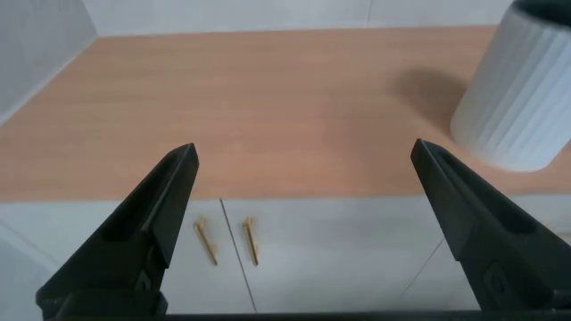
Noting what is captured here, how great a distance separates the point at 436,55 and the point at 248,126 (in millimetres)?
501

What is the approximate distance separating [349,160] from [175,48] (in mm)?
577

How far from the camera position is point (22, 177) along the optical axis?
46.4cm

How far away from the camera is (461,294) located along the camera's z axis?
2.577 feet

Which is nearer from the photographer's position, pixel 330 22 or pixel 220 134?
pixel 220 134

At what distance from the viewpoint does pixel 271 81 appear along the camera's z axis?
2.085 feet

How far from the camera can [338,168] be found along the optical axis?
46.0 centimetres

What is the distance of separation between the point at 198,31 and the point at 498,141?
765 mm

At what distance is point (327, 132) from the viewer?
0.517 meters

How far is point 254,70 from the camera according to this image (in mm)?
670

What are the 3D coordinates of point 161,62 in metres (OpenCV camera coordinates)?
(-0.303, -0.250, 0.711)

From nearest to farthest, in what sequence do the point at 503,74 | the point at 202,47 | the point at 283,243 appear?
the point at 503,74 → the point at 283,243 → the point at 202,47

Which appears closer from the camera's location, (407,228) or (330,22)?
(407,228)

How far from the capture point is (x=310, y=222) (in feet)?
1.579

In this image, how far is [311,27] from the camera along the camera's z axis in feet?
2.649

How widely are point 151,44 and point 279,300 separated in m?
0.782

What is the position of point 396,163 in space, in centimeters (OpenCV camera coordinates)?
(17.8, -0.1, 46.5)

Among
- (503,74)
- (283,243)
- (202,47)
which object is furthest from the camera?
(202,47)

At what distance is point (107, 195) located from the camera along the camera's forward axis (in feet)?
1.436

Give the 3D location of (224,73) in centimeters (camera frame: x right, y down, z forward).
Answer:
(-13.9, -20.8, 66.5)

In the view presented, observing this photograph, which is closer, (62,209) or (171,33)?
(62,209)

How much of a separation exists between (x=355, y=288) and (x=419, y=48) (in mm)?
625

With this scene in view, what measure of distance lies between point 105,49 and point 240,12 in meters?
0.376
